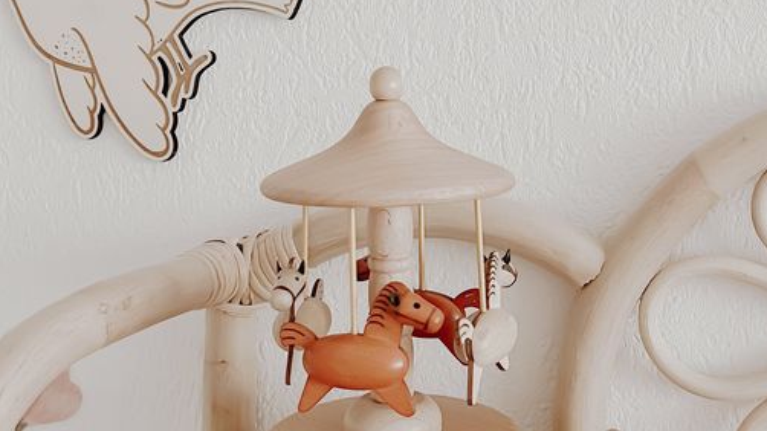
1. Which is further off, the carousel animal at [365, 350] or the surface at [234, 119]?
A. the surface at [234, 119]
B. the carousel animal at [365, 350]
A.
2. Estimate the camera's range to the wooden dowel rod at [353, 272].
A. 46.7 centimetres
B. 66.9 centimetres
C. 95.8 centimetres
B.
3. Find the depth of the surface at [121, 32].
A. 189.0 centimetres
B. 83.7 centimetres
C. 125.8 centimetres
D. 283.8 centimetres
B.
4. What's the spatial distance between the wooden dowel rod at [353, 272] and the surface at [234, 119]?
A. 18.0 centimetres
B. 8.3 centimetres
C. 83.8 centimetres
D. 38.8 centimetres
A.
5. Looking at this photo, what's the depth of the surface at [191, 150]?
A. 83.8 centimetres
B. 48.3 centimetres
A.
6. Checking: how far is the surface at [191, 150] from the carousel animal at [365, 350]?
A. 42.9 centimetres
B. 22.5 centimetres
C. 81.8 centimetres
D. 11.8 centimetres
B.
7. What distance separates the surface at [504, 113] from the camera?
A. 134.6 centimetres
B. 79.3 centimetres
B.
